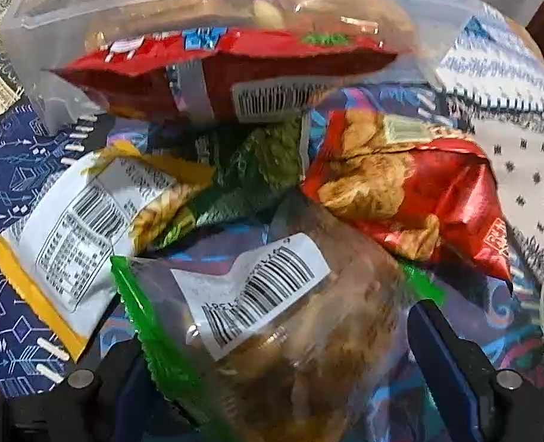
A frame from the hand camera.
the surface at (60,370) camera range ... 10.5 centimeters
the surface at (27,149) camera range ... 16.7 centimeters
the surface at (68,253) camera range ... 11.1 centimeters
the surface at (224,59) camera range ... 8.7 centimeters
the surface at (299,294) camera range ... 8.9 centimeters
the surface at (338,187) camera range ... 11.6 centimeters
